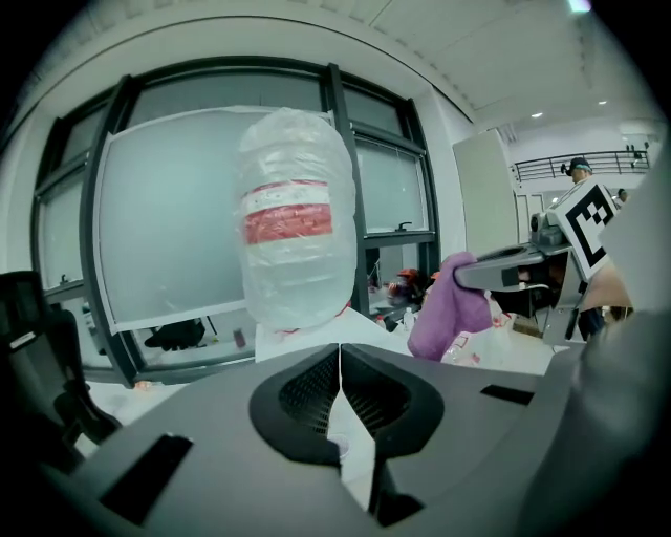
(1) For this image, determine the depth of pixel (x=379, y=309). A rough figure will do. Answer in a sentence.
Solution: Pixel (x=379, y=309) lies at roughly 1.40 m from the camera.
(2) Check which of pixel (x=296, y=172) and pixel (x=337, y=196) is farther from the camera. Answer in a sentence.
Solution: From the camera's viewpoint, the farther of pixel (x=296, y=172) and pixel (x=337, y=196) is pixel (x=337, y=196).
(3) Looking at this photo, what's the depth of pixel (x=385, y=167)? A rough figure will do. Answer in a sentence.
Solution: Seen from the camera, pixel (x=385, y=167) lies at a depth of 1.11 m.
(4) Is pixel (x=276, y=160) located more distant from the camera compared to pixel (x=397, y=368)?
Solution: yes
